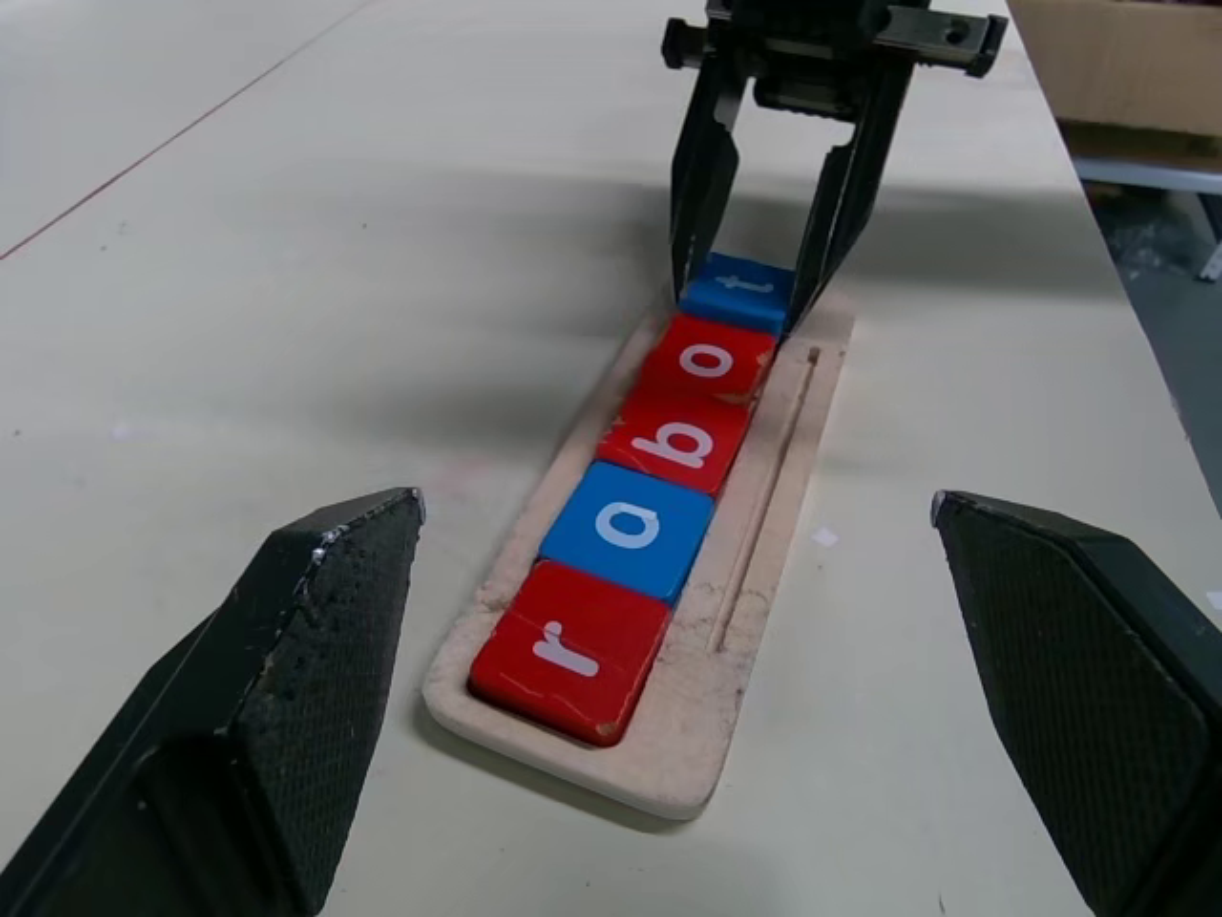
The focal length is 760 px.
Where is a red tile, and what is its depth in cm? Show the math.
Position in the image: (566, 658)
Edges: (500, 621), (645, 681)
Apparent size = √((645 - 500)² + (681 - 621)²) = 157 px
True size ≈ 3.2 cm
Distance = focal length × true size / apparent size = 760 × 3.2 / 157 = 15.5 cm
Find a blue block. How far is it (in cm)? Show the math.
Position in the image: (631, 530)
Edges: (566, 505), (695, 552)
Apparent size = √((695 - 566)² + (552 - 505)²) = 137 px
True size ≈ 3.2 cm
Distance = focal length × true size / apparent size = 760 × 3.2 / 137 = 17.8 cm
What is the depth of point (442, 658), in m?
0.156
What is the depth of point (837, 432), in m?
0.209
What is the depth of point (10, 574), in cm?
17.1
